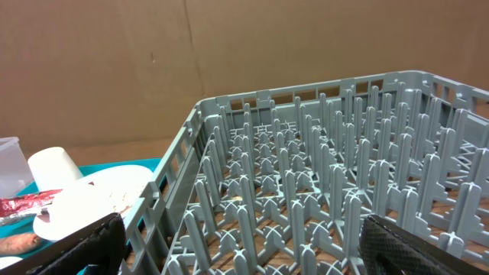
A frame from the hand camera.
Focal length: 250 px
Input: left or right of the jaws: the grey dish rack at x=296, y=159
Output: right
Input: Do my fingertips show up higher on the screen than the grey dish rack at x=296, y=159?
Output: No.
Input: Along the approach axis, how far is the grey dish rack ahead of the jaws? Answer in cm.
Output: That'd be 29.9 cm.
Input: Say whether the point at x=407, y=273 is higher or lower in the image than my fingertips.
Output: The point at x=407, y=273 is lower in the image.
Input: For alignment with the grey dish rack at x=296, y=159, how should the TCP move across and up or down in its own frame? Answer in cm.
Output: It's 9.0 cm to the right and 14.1 cm down in the gripper's frame.
